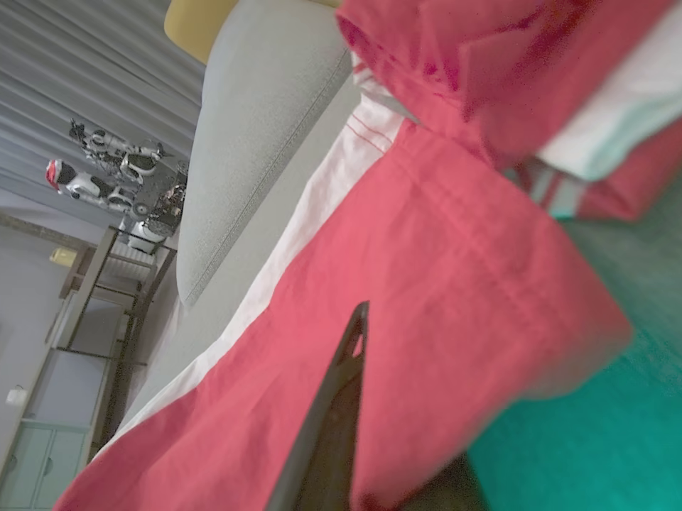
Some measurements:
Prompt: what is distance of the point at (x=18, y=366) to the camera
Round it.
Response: Around 8 ft.

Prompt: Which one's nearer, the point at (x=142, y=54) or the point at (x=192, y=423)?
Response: The point at (x=192, y=423).

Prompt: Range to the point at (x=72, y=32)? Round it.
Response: Around 10 ft.

